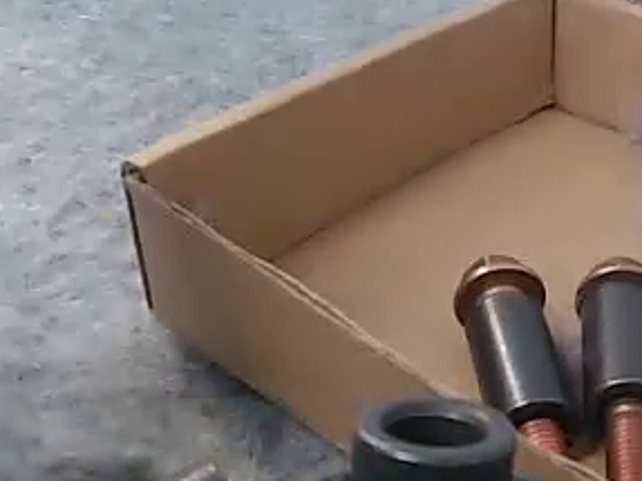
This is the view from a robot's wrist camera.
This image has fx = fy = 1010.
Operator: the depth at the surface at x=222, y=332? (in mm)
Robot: 222 mm
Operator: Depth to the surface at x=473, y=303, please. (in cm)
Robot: 22.6 cm
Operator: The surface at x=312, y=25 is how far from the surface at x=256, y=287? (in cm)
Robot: 18.8 cm
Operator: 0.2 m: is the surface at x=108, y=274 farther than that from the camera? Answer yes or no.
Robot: yes
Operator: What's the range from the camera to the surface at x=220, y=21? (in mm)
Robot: 371 mm
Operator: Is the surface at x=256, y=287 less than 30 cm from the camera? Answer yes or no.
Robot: yes
